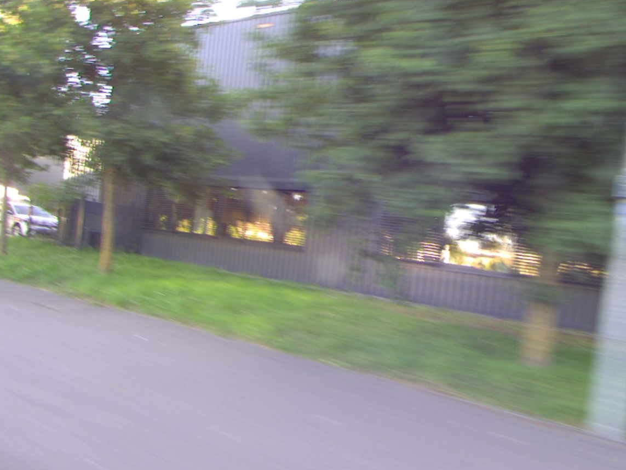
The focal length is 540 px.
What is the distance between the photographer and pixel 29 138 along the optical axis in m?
11.9

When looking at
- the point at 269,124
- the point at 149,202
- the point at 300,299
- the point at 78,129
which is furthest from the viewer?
the point at 149,202

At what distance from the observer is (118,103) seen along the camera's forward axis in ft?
38.8

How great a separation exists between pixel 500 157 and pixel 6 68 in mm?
8485

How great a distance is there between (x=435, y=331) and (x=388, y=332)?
1050mm

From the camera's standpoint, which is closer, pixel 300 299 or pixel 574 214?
pixel 574 214

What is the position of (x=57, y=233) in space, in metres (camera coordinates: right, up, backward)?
(-8.88, 0.00, -20.70)

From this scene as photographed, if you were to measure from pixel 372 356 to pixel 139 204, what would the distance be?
623 inches

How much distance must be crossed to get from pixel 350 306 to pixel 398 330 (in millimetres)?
2895

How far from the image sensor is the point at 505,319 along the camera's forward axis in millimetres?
11832

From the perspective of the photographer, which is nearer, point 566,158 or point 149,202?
point 566,158

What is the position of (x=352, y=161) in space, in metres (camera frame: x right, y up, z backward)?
(0.42, 0.73, -5.64)

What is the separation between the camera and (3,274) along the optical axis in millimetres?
12757

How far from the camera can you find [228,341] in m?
7.78

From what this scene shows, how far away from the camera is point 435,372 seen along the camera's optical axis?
20.3 ft

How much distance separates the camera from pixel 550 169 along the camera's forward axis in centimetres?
535

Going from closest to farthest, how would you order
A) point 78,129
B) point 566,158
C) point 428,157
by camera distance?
point 428,157 → point 566,158 → point 78,129

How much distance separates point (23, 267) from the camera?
1349 centimetres

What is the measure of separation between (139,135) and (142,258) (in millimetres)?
8541

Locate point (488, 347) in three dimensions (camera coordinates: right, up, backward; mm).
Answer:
(2686, -1657, -7929)

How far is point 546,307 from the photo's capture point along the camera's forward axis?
653 centimetres

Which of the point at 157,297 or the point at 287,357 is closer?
the point at 287,357

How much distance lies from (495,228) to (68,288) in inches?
318
